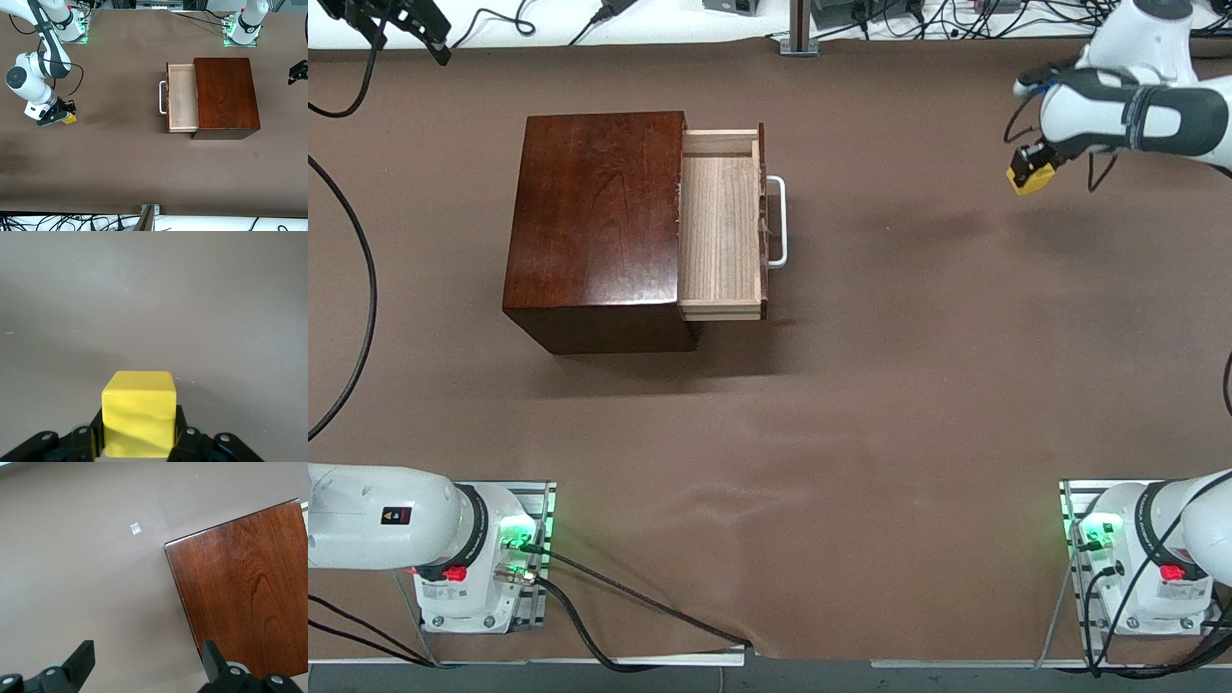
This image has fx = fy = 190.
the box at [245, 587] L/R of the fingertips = right
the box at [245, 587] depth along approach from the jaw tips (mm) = 196
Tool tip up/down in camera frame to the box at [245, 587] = up
